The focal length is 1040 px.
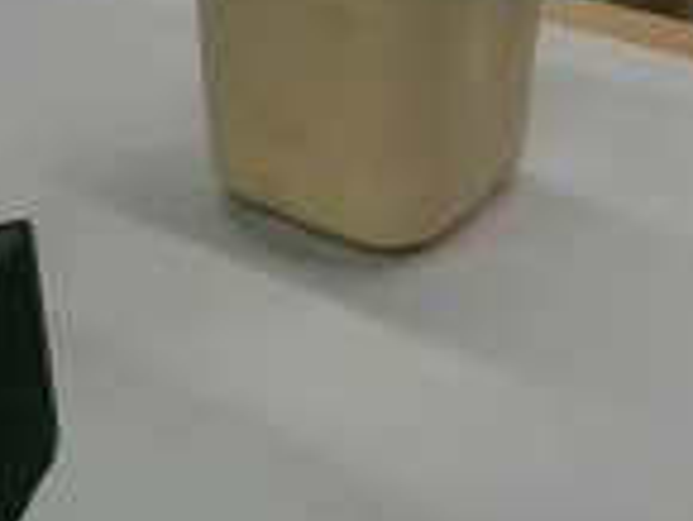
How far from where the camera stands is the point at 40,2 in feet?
1.558

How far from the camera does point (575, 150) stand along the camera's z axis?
360mm

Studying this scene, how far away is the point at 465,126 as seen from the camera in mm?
288

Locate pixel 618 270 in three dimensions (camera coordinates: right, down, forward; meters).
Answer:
(0.080, 0.003, 0.298)

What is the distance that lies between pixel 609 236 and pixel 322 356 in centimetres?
10.2

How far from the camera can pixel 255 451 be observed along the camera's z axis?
240mm

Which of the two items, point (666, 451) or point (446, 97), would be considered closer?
point (666, 451)

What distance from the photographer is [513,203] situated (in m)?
0.329

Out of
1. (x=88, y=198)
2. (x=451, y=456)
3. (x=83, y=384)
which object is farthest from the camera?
(x=88, y=198)

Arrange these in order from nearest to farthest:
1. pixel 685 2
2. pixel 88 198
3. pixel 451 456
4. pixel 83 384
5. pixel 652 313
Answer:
pixel 451 456
pixel 83 384
pixel 652 313
pixel 88 198
pixel 685 2

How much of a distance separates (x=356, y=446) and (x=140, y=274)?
0.298 ft

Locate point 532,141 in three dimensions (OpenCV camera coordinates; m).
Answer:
(0.067, -0.043, 0.364)

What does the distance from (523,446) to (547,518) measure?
2.2 cm

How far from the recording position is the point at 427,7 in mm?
256

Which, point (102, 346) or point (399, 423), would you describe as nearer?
point (399, 423)

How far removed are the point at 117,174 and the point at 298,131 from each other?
0.272 feet

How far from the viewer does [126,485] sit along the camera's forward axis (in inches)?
9.11

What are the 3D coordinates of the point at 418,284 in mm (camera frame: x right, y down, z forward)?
(21, 6, 293)

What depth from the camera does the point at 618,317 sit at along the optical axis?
27.9 cm

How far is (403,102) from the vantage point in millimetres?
268

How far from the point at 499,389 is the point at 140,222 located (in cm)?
12.7

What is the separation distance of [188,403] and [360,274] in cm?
6.7
